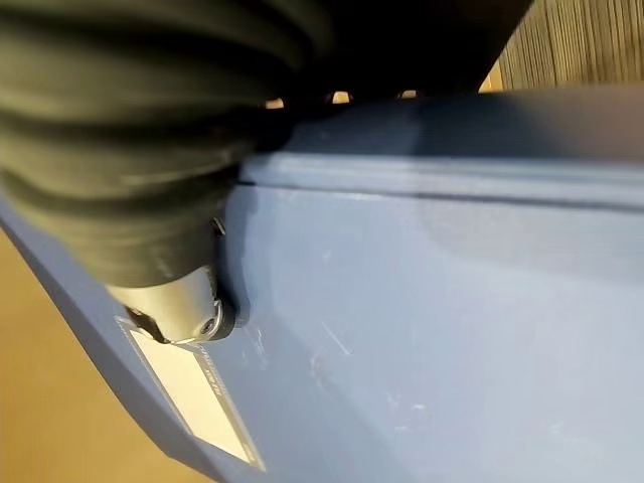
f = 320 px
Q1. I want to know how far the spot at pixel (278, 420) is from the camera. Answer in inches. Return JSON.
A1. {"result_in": 4.9}

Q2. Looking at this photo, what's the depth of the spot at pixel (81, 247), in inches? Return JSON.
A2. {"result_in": 2.6}

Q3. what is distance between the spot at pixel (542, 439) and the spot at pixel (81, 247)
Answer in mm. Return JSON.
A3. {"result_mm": 110}

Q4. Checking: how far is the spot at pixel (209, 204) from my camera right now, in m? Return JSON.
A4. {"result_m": 0.066}

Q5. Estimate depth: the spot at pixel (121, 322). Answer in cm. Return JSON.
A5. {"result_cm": 14.4}

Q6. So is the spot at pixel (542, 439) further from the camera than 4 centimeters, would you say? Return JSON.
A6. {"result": true}

